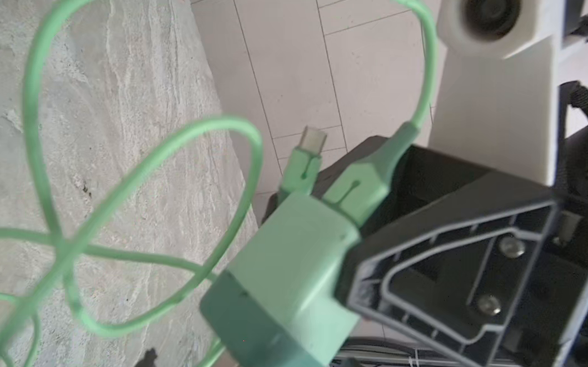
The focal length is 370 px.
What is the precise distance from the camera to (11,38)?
0.792 ft

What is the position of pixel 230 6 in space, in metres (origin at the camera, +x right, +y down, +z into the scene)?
(-0.098, -0.249, 0.537)

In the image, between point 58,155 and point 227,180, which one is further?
point 227,180

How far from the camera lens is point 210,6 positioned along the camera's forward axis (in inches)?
21.24

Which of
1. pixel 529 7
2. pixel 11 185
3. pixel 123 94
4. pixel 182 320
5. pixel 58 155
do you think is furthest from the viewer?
pixel 182 320

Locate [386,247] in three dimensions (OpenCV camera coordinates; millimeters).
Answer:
(28, 19, 123)

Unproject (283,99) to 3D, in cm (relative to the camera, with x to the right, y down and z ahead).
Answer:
(-2.2, -12.9, 60.3)

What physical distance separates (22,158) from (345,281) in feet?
0.81

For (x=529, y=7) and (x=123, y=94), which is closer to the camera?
(x=529, y=7)

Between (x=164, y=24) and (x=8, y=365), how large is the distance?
1.172ft

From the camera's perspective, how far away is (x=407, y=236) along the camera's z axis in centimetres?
12.7

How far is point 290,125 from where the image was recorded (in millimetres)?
624

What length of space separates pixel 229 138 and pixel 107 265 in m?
0.30

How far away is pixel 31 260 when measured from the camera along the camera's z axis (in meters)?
0.25

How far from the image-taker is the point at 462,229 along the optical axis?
0.14 m

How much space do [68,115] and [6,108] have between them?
0.05 meters

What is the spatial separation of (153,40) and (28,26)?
161 mm

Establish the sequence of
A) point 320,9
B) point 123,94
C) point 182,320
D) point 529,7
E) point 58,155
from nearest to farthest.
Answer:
point 529,7 < point 58,155 < point 123,94 < point 182,320 < point 320,9

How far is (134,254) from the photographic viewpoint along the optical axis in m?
0.33

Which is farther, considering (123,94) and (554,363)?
(123,94)

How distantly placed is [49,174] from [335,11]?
422 millimetres

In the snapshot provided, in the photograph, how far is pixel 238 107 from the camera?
2.031 ft

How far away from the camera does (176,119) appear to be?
435 mm
